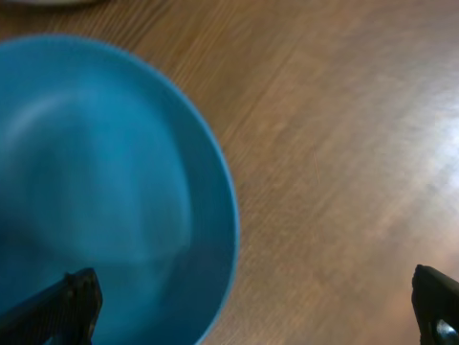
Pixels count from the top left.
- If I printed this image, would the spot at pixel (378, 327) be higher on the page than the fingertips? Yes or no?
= no
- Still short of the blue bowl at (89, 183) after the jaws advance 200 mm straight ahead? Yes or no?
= no
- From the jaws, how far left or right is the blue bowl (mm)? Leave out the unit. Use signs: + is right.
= -112
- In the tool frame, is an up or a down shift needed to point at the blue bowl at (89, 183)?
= down
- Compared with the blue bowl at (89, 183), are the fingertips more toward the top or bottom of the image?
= bottom
